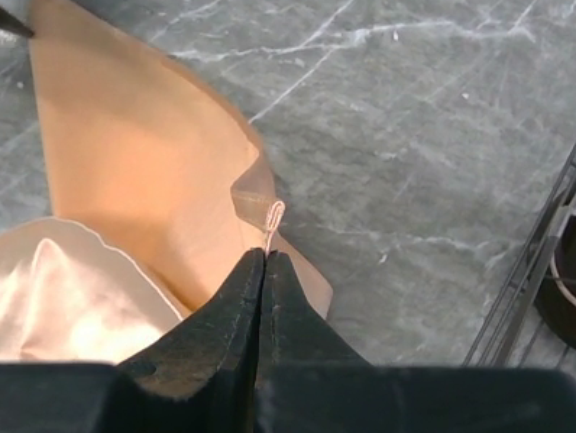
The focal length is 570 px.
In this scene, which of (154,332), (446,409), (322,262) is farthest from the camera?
(322,262)

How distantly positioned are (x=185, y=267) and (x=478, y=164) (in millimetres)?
253

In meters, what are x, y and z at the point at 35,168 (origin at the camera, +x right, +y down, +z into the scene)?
(-0.204, -0.039, 0.457)

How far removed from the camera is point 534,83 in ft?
1.56

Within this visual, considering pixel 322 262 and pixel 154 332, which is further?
pixel 322 262

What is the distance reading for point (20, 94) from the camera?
46.0 centimetres

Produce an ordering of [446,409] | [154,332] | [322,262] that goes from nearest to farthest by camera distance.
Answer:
1. [446,409]
2. [154,332]
3. [322,262]

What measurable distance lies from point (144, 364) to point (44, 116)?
17.04 inches

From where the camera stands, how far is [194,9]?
0.47m

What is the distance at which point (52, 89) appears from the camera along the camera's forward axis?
0.46 m

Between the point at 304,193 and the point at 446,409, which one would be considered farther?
the point at 304,193

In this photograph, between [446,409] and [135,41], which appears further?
[135,41]

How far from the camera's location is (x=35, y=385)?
0.110 ft

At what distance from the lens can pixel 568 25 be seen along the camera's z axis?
48.0 centimetres

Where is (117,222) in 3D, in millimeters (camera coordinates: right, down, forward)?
(-136, 4, 454)

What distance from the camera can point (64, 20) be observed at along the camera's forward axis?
0.46m

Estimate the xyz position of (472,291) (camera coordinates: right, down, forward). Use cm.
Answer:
(15.0, 6.1, 46.5)

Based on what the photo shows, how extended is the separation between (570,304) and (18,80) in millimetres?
458

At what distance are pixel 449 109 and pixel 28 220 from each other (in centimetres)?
35.6

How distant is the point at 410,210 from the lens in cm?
46.6

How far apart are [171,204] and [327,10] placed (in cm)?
20.8

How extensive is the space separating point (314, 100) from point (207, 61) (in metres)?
0.09

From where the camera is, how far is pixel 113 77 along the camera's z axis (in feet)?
1.50
